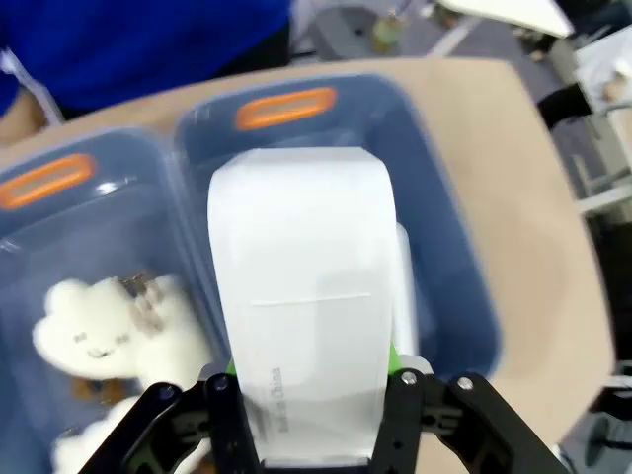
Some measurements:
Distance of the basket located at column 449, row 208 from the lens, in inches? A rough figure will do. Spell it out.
Eleven inches
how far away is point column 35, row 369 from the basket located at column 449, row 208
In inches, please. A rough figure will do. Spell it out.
Fifteen inches
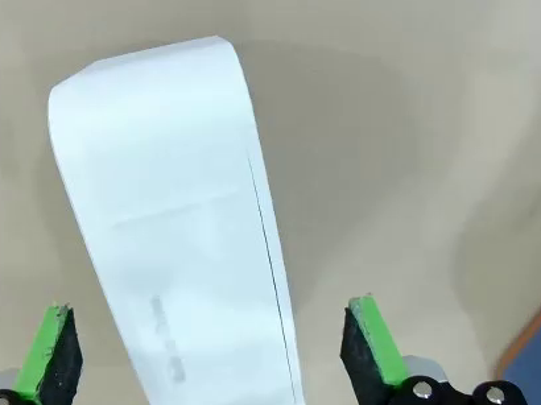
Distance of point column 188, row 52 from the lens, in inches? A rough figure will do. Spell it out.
Four inches
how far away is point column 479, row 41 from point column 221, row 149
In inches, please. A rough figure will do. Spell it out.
Five inches
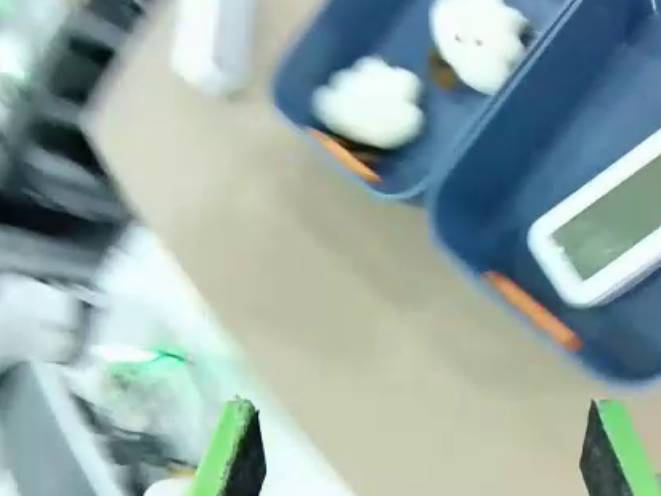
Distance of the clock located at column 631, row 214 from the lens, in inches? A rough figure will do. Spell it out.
Thirteen inches
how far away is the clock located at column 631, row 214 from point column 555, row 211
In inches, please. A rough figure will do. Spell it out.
Two inches
